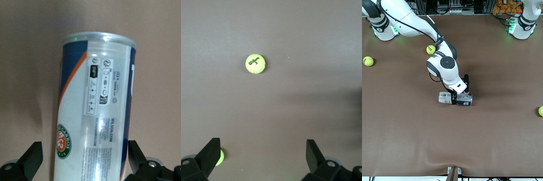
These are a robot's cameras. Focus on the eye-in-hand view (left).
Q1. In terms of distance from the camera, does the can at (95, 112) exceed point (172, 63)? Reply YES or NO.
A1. NO.

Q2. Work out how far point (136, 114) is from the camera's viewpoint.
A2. 20.2 cm.

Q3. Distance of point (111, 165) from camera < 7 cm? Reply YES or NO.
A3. NO.

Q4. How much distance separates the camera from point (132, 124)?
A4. 20.2 cm.

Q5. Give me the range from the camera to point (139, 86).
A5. 20.2 cm.

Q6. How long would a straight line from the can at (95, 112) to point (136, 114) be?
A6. 10.3 cm.

